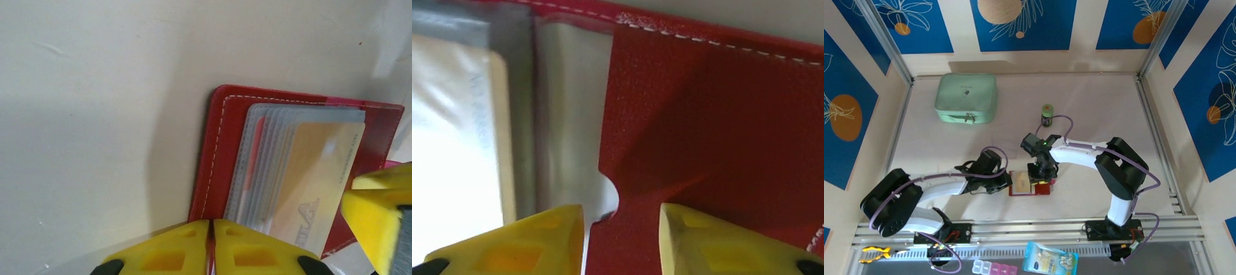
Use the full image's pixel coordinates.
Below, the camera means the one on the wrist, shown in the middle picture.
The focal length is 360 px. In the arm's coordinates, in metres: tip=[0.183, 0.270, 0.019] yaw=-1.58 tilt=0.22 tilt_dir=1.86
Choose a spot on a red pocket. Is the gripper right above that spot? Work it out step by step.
Red pocket: pixel (736, 130)
Where the gripper would land: (624, 214)
Error right in the image ≈ 0.025 m
Error up in the image ≈ 0.031 m
Image right, in the arm's axes = (cos(yaw), sin(yaw)) = (cos(-1.58), sin(-1.58)) = (-0.009, -1.000)
Image up, in the arm's axes = (-sin(yaw), cos(yaw)) = (1.000, -0.009)
Move = error right × image right + error up × image up = 0.025 × (-0.009, -1.000) + 0.031 × (1.000, -0.009) = (0.031, -0.025) m
New position = tip + move = (0.183, 0.270) + (0.031, -0.025) = (0.214, 0.245) m
Length of the move = √(0.031² + (-0.025)²) = 0.040 m
Lined up (within 0.02 m)? 0.040 ≥ 0.02, so no
